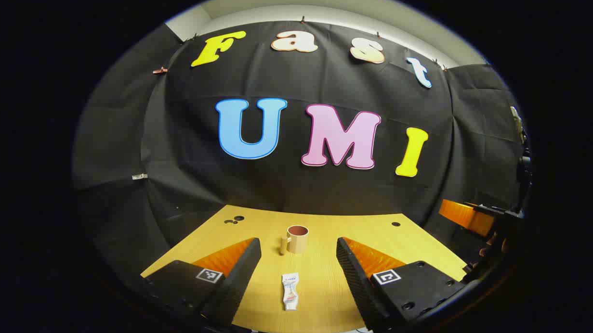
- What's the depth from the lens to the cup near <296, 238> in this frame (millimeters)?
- Roughly 468 mm from the viewpoint.
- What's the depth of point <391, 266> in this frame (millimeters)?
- Roughly 72 mm from the viewpoint.
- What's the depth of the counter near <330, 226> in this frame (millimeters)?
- Roughly 688 mm from the viewpoint.
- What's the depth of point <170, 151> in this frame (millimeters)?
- Roughly 642 mm from the viewpoint.
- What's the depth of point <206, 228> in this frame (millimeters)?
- Roughly 558 mm from the viewpoint.
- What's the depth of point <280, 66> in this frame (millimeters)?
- Roughly 589 mm from the viewpoint.
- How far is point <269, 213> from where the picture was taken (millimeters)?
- It's about 790 mm away.
